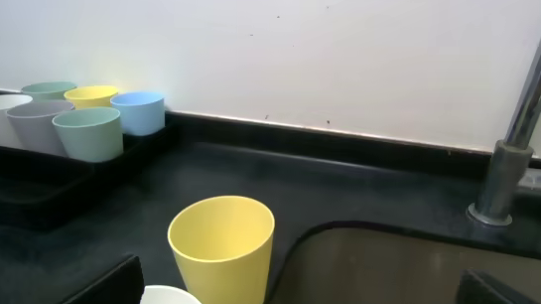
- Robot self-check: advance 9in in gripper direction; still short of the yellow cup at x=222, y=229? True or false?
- false
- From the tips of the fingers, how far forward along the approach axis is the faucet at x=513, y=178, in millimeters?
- 233mm
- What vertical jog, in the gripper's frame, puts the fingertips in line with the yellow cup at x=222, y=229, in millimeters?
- 110mm down
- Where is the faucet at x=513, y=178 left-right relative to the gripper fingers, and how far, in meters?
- 0.228m right
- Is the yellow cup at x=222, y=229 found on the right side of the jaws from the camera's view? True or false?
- false
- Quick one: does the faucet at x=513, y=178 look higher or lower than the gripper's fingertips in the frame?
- higher
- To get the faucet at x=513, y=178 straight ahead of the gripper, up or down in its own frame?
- down
